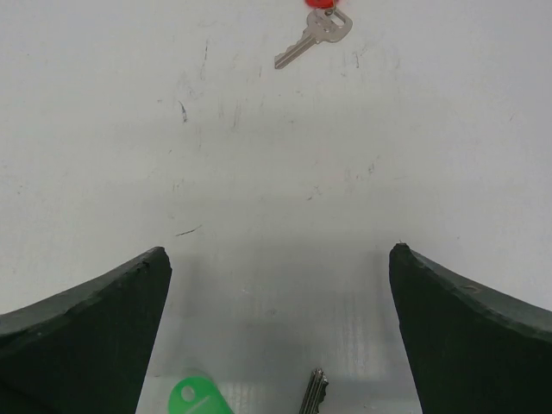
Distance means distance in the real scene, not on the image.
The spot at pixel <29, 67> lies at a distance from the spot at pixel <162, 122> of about 10 cm.
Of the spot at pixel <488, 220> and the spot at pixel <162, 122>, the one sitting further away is the spot at pixel <162, 122>.
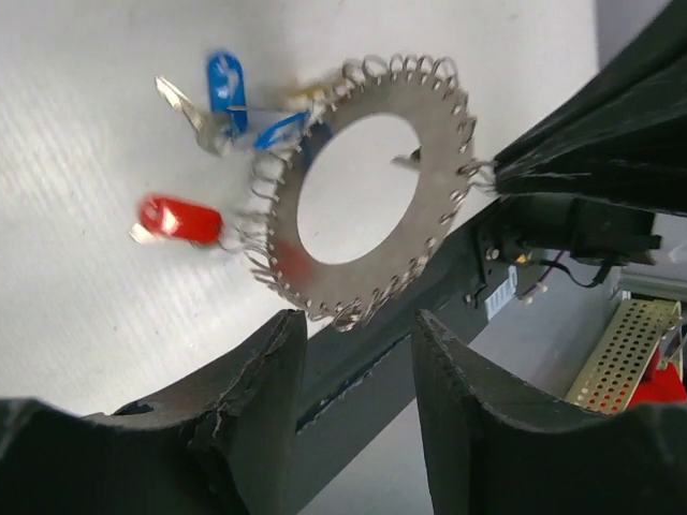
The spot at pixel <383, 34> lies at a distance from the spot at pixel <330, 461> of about 35 cm.
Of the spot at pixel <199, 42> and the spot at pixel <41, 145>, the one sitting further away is the spot at pixel <199, 42>.
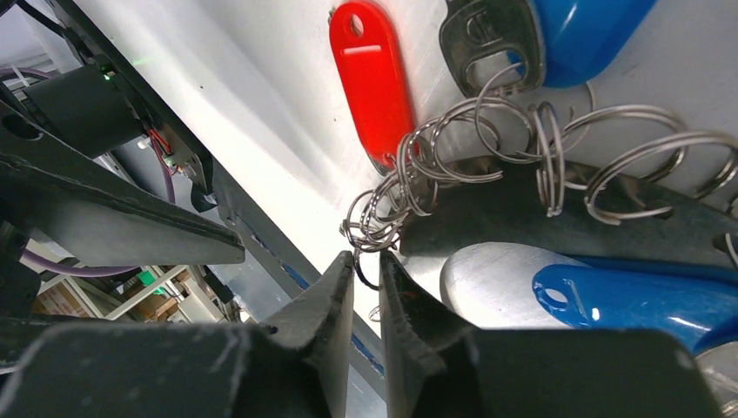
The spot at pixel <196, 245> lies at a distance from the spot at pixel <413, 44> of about 11 cm.
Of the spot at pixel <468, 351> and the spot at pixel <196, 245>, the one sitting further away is the spot at pixel <196, 245>.
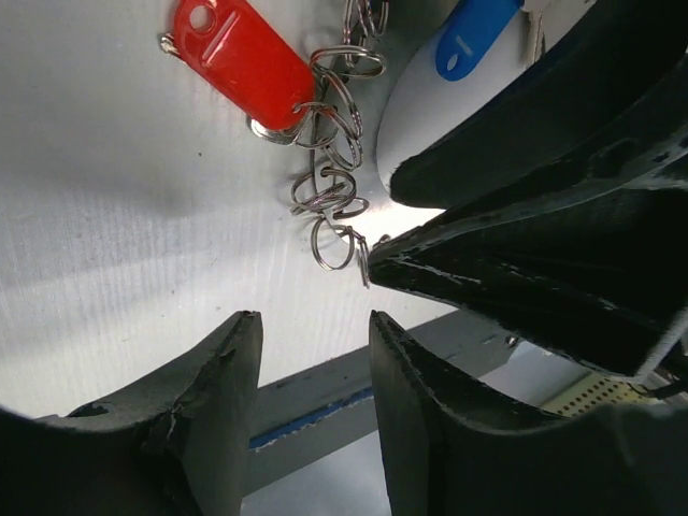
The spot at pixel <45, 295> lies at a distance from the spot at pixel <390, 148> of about 13 cm.
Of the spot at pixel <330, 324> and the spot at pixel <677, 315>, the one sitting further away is the spot at pixel <330, 324>.
